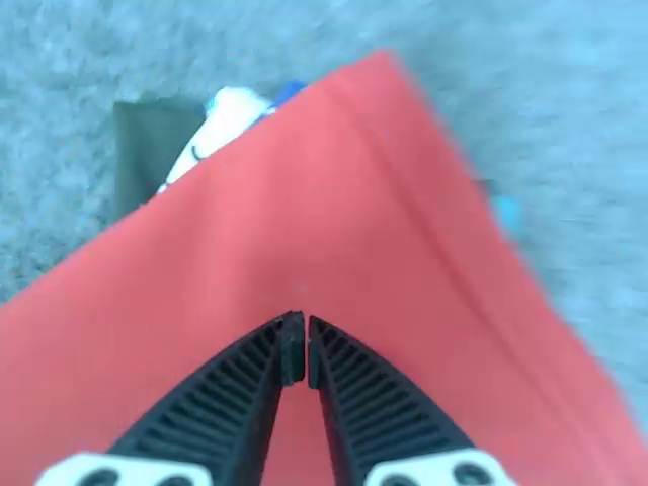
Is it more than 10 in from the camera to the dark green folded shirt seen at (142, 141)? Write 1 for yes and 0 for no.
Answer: 0
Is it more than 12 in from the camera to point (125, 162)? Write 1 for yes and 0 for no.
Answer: 0
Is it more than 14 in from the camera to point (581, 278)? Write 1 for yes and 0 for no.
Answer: 0
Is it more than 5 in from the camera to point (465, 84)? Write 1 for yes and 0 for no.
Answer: 1
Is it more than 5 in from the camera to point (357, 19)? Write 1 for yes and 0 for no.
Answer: 1
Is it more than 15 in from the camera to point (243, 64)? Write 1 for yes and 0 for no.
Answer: 0
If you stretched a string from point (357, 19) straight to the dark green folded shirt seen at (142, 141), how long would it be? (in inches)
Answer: 4.2 in.
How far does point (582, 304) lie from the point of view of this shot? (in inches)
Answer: 10.5 in.
